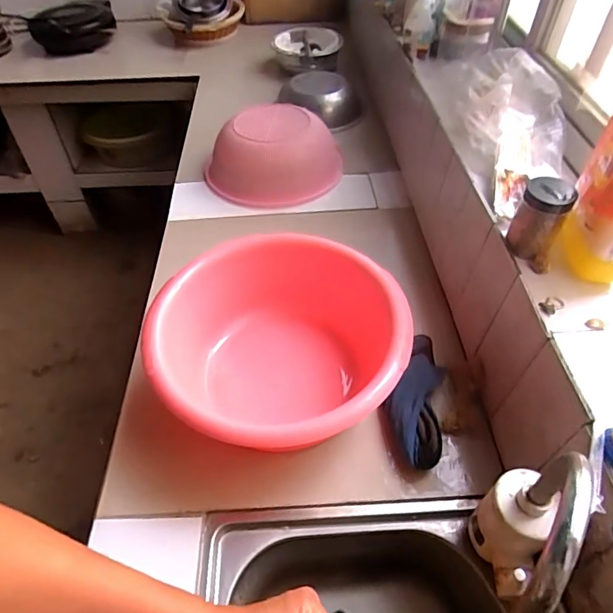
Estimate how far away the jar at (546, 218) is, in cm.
57.6
